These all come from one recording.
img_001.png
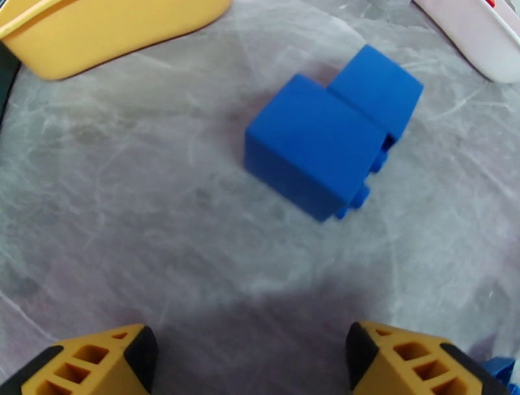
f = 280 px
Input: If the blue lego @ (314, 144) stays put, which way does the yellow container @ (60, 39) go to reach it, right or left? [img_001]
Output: right
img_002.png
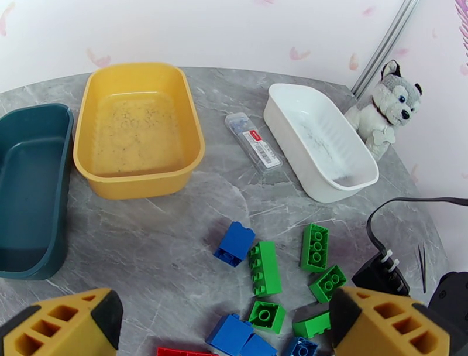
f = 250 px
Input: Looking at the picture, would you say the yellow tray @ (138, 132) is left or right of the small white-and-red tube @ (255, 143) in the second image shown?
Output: left
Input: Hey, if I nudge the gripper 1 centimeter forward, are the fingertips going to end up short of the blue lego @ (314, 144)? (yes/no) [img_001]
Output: yes
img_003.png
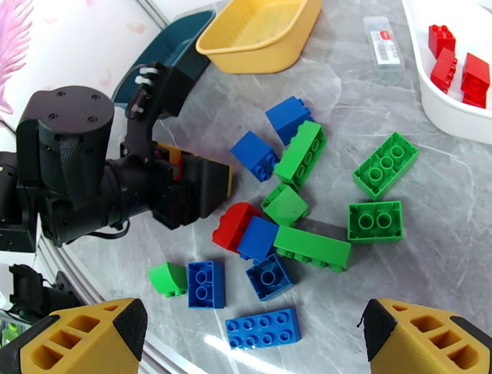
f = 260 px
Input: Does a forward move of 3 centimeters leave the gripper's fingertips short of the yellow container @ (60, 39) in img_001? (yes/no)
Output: yes
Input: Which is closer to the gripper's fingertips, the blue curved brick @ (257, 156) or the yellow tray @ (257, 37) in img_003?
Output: the blue curved brick
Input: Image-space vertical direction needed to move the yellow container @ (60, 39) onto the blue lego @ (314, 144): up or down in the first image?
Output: down
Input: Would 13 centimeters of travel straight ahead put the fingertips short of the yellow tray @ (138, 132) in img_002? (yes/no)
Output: yes
